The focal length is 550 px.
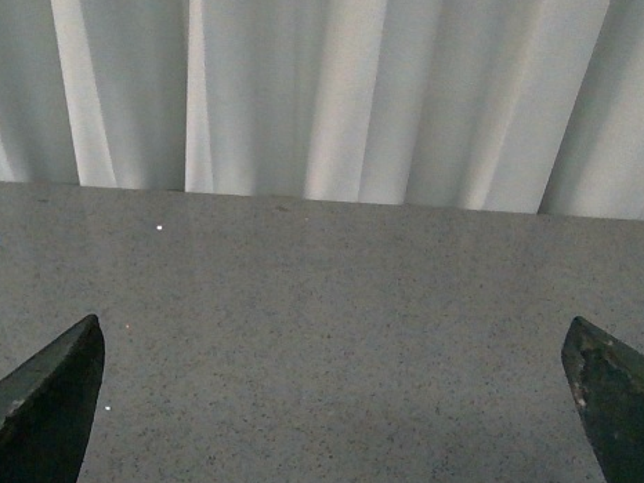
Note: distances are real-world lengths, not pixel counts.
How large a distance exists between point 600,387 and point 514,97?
0.562 metres

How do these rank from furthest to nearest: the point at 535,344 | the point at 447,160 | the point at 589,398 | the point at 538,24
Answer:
the point at 447,160 → the point at 538,24 → the point at 535,344 → the point at 589,398

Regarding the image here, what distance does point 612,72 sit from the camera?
609 mm

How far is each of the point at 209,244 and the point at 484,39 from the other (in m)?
0.367

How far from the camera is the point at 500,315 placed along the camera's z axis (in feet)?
1.758

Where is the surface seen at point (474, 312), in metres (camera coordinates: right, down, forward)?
(0.143, 0.067, 0.536)

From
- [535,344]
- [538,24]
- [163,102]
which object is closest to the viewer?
[535,344]

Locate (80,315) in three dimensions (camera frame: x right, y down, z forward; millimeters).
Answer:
(-217, 67, 482)

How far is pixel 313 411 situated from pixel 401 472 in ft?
0.250

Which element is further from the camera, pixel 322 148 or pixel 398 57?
pixel 322 148

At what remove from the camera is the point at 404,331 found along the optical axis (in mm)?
505

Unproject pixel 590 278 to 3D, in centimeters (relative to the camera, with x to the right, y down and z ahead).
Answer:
(28.0, 3.8, 60.0)

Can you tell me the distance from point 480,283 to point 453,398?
163 mm

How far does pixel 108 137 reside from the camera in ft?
2.006

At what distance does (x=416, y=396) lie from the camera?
0.444m

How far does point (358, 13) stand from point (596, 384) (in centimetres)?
51.4

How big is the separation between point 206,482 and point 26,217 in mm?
404

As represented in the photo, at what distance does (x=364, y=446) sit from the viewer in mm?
400

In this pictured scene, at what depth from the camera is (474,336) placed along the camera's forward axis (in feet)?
1.668

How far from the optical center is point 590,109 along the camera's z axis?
25.09 inches

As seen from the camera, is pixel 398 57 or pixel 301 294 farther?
pixel 398 57

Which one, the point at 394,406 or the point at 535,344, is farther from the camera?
the point at 535,344

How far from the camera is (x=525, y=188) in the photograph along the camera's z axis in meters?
0.682
